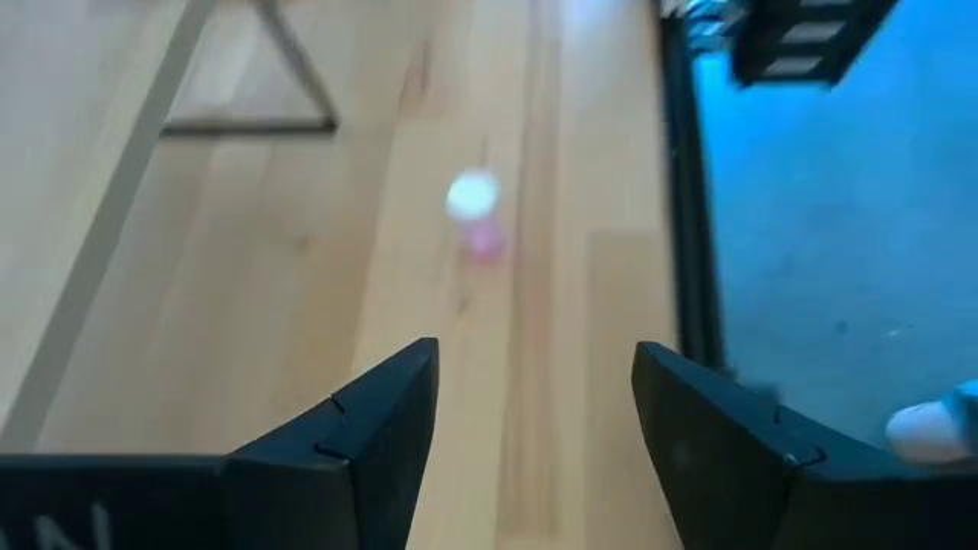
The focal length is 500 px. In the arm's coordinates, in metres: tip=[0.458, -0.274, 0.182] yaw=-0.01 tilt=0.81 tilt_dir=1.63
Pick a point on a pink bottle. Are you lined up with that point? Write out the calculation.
Pink bottle: pixel (477, 214)
Spot straight below the gripper: (538, 458)
Error right in the image ≈ -0.028 m
Error up in the image ≈ 0.117 m
Image right, in the arm's axes = (cos(yaw), sin(yaw)) = (cos(-0.01), sin(-0.01)) = (1.000, -0.010)
Image up, in the arm's axes = (-sin(yaw), cos(yaw)) = (0.010, 1.000)
Move = error right × image right + error up × image up = -0.028 × (1.000, -0.010) + 0.117 × (0.010, 1.000) = (-0.027, 0.117) m
New position = tip + move = (0.458, -0.274) + (-0.027, 0.117) = (0.431, -0.157) m
Length of the move = √((-0.027)² + 0.117²) = 0.120 m
Lined up (within 0.02 m)? 0.120 ≥ 0.02, so no
